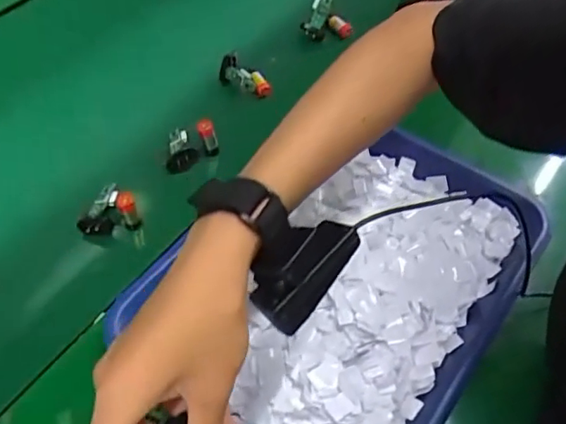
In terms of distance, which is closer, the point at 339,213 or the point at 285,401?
the point at 285,401

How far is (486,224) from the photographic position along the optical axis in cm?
50.5

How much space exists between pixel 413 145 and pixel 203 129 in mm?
209

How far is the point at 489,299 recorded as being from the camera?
0.456m

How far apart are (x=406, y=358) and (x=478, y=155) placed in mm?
213

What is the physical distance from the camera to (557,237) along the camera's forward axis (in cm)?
49.4

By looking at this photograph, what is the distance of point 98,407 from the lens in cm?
27.0

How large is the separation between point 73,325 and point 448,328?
36.01 inches

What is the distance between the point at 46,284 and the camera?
109.0 centimetres

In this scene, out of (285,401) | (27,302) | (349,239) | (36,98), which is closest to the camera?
(349,239)

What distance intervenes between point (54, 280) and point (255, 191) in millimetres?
919

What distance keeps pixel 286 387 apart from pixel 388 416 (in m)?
0.078

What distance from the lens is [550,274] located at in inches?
19.57

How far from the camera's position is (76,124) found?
1122 mm

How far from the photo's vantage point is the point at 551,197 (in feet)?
1.623

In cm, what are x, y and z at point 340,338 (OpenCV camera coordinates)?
(4.6, 10.2, 44.4)

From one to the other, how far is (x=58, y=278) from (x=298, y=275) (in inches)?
35.75

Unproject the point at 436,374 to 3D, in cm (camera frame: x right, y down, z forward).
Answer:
(11.8, 12.4, 42.3)

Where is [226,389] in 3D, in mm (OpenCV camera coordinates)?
(-29, 92, 287)

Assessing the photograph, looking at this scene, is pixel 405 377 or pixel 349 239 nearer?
pixel 349 239

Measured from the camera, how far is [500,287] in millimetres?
458

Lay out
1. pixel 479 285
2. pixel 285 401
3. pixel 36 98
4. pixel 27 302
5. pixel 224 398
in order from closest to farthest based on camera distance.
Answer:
pixel 224 398 → pixel 285 401 → pixel 479 285 → pixel 36 98 → pixel 27 302

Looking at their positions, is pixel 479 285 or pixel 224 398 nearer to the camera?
pixel 224 398
